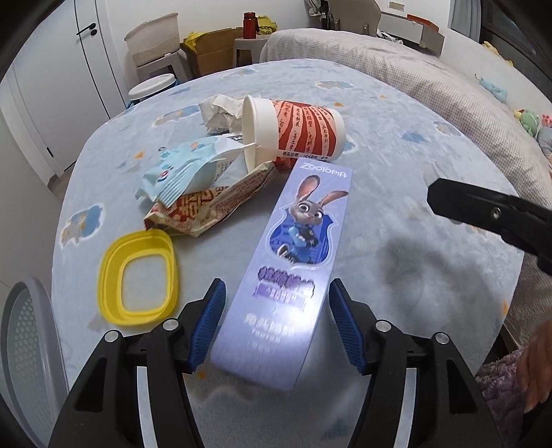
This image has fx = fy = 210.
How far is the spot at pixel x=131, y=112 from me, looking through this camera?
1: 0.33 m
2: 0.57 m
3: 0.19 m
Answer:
1
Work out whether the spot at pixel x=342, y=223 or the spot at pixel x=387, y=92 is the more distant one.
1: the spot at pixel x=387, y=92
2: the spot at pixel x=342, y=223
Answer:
1
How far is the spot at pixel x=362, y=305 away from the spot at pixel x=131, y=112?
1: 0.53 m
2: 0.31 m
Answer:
1
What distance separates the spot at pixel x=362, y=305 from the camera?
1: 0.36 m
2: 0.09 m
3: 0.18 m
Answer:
2
